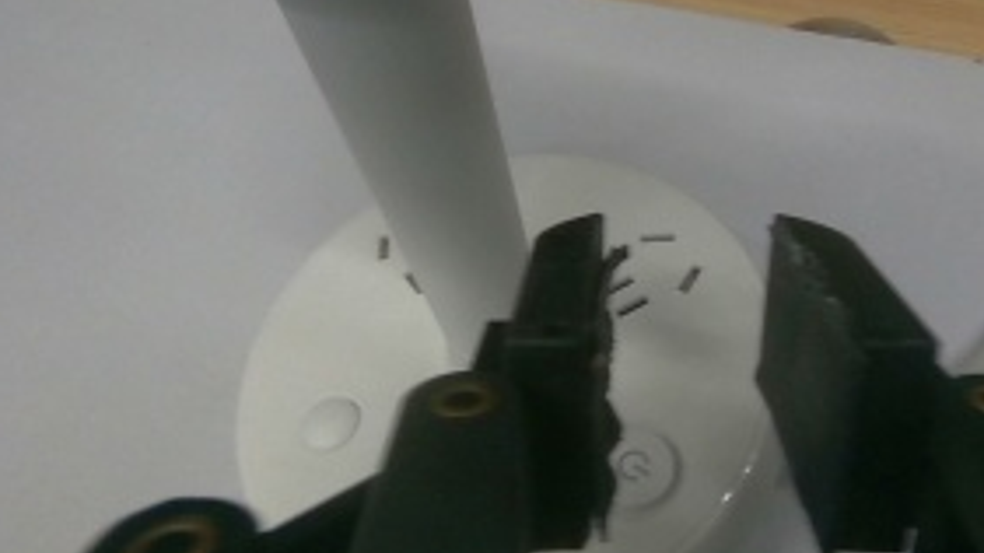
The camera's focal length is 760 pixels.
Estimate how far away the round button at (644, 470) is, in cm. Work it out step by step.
Real size ≈ 1.4 cm
Edges: (644, 428), (644, 505)
Size in the image = 505 - 428 = 77 px
Depth = focal length * real size / size in the image = 760 * 1.4 / 77 = 13.8 cm
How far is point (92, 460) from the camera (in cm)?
18.6
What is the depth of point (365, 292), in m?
0.174
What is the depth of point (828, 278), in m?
0.087
